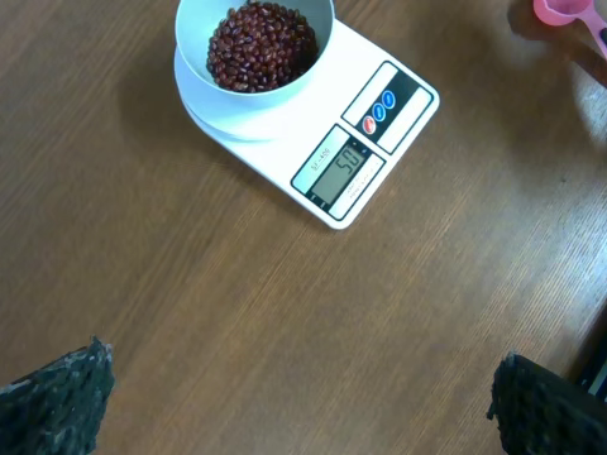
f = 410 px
Are the camera and the surface at 586,260 separated by more than 79 cm?
A: No B: Yes
Answer: A
How long would a straight line from the surface at 238,431 to the surface at 586,260 be?
A: 65.2 cm B: 32.9 cm C: 129.4 cm
Answer: B
how about the surface at 175,306, is it farther than 56 cm from the camera
A: No B: Yes
Answer: A
